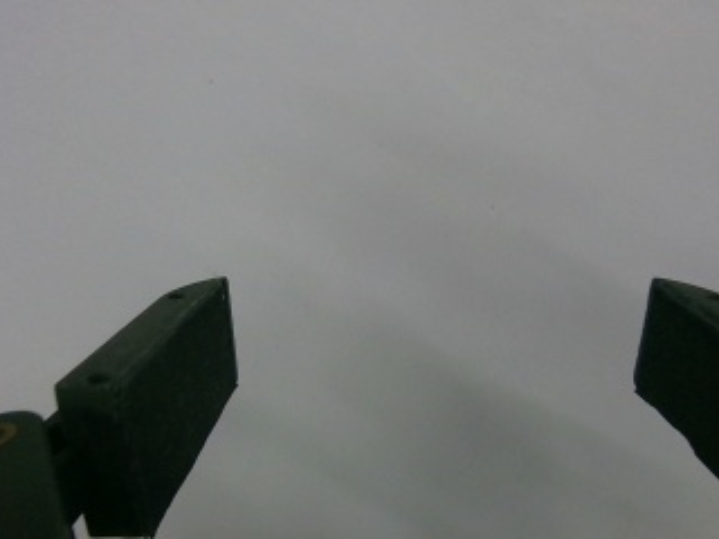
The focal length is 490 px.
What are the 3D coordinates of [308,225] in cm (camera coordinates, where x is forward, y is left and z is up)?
(15.1, 1.5, 1.3)

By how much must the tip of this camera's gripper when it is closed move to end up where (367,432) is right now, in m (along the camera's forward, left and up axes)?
(0.014, 0.015, -0.035)

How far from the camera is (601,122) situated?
18.2 cm

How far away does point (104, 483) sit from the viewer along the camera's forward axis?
65 millimetres

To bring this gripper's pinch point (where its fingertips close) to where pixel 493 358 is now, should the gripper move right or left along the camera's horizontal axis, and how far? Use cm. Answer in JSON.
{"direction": "right", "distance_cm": 2.1}

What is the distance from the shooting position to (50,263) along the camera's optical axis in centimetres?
13.9

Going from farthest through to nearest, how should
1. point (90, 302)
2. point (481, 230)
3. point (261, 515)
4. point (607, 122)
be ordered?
point (607, 122)
point (481, 230)
point (90, 302)
point (261, 515)

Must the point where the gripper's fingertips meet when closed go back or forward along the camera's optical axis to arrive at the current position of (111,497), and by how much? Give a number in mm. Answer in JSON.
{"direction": "back", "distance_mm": 46}

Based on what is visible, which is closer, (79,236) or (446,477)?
(446,477)

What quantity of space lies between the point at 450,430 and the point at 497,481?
1.7cm

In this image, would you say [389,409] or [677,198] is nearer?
[389,409]

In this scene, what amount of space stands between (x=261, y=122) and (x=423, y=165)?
0.185 ft

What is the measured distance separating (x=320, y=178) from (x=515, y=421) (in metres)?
0.094

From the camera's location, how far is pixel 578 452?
0.416 feet

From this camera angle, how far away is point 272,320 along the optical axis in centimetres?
13.7

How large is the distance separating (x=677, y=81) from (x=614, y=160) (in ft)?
0.202

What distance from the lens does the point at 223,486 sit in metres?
0.117

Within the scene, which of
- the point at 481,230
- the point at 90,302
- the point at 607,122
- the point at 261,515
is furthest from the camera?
the point at 607,122

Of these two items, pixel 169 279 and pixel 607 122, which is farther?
pixel 607 122

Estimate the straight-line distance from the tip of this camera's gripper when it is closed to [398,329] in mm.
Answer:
29

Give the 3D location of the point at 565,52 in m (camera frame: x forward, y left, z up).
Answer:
(0.198, -0.086, 0.091)

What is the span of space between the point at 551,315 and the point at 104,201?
0.452 feet

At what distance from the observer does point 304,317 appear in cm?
13.7

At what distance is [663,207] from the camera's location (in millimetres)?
166

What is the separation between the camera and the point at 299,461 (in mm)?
121

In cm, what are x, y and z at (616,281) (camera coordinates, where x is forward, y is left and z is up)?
(15.1, -8.3, -0.4)

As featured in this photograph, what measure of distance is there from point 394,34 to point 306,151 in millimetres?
69
